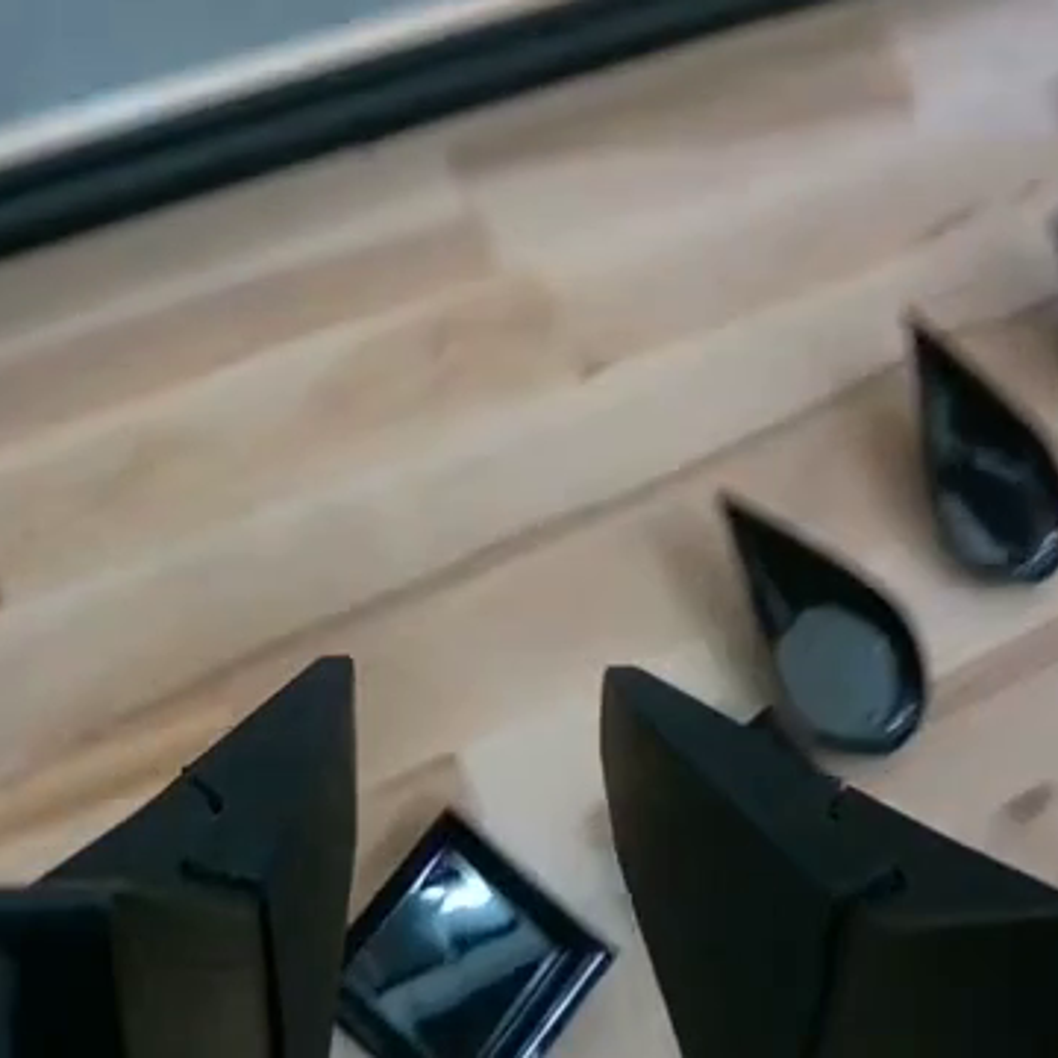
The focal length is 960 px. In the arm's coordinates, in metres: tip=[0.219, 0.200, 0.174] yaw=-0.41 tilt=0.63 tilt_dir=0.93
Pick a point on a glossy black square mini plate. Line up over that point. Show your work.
Glossy black square mini plate: pixel (459, 941)
Going straight down, the gripper lands at: (345, 757)
Error right in the image ≈ 0.031 m
Error up in the image ≈ -0.049 m
Image right, in the arm's axes = (cos(yaw), sin(yaw)) = (cos(-0.41), sin(-0.41)) = (0.917, -0.399)
Image up, in the arm's axes = (-sin(yaw), cos(yaw)) = (0.399, 0.917)
Move = error right · image right + error up · image up = 0.031 · (0.917, -0.399) + (-0.049) · (0.399, 0.917) = (0.009, -0.057) m
Goal = tip + move = (0.219, 0.200) + (0.009, -0.057) = (0.228, 0.143) m
Distance to move = √(0.009² + (-0.057)²) = 0.058 m
Already lined up (within 0.02 m)? 0.058 ≥ 0.02, so no
